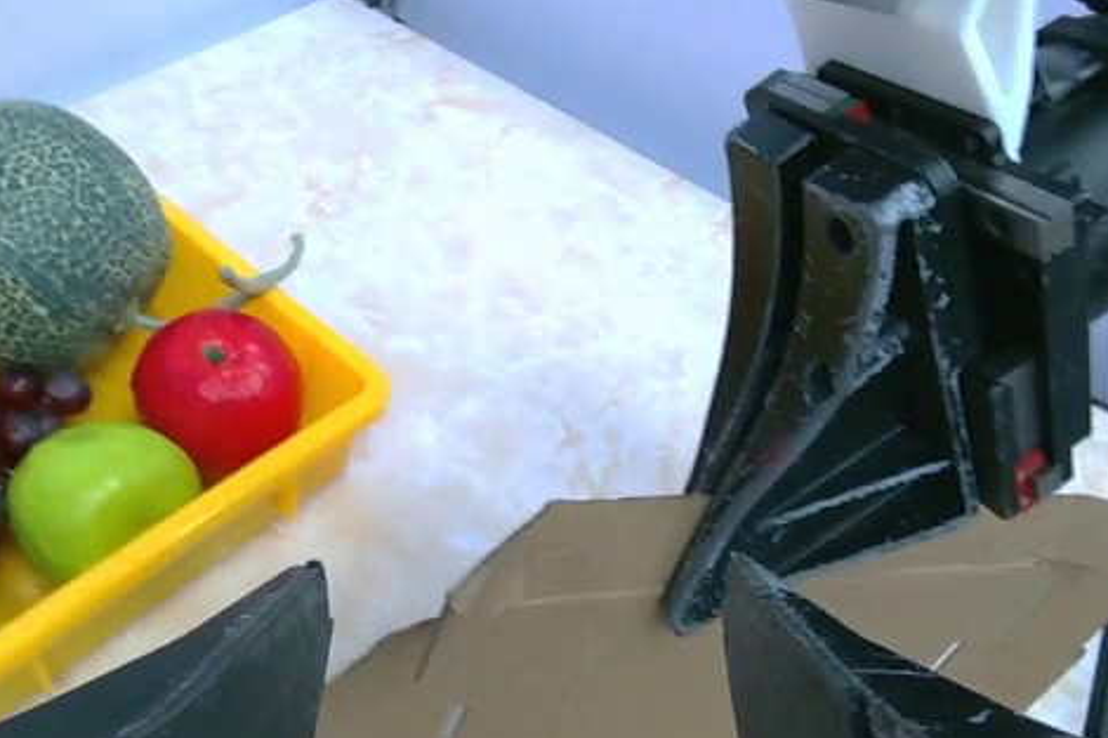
[request] Would turning the camera left reduce the error in centring the green apple at (93, 484)?
[reply] yes
[request] If this photo were cropped to just its right half, would most of the green apple at (93, 484) survive the crop?
[reply] no
[request] In OpenGL-style texture coordinates with v = 0 at the bottom of the image, which has the greater v, the red apple at (213, 373) or the green apple at (93, 484)?
[reply] the red apple
